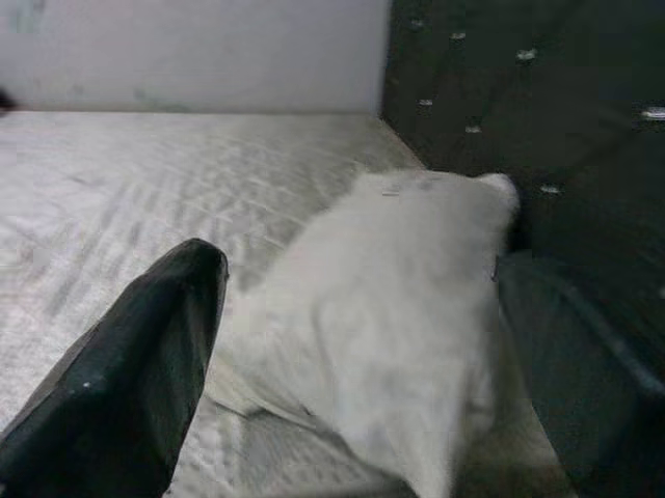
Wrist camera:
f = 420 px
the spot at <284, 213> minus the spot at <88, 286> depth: 233 mm.
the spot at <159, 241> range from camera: 803 mm.
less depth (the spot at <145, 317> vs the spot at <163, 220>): The spot at <145, 317>.
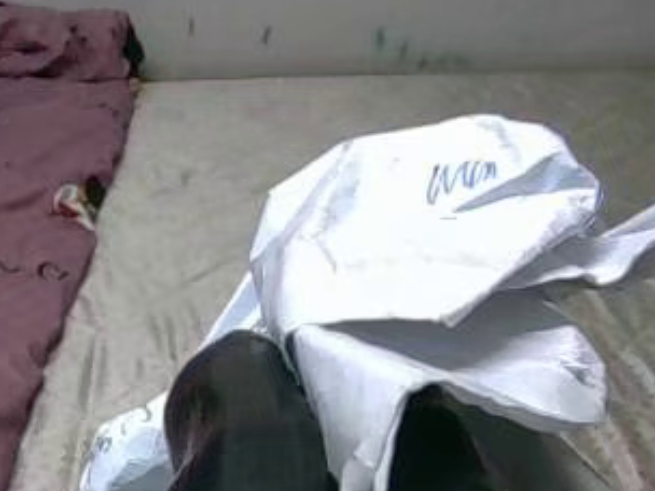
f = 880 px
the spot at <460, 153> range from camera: 112 mm.
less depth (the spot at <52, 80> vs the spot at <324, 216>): The spot at <324, 216>.
